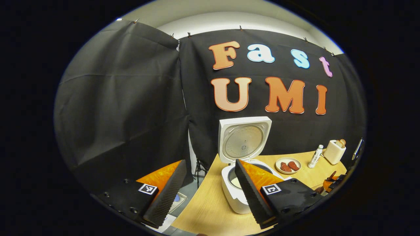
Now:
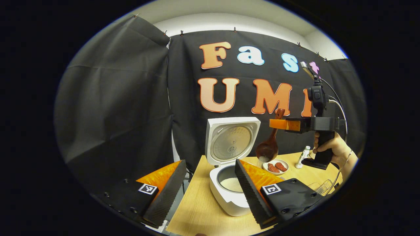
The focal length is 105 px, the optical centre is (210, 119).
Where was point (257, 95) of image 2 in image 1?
[270, 93]
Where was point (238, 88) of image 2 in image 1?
[251, 86]
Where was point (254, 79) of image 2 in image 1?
[266, 77]
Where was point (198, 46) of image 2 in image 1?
[207, 47]
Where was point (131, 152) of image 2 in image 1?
[148, 152]
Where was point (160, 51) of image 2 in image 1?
[171, 55]
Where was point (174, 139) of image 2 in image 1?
[190, 139]
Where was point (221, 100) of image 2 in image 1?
[235, 99]
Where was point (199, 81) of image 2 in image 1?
[212, 82]
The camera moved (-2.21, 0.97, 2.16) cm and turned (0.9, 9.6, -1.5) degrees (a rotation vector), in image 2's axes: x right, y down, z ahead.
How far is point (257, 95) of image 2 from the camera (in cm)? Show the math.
In image 1: (270, 93)
Lens distortion: too large to triangulate
Estimated depth ≈ 73.7 cm
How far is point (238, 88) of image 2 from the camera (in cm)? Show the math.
In image 1: (251, 86)
Lens distortion: too large to triangulate
Estimated depth ≈ 75.8 cm
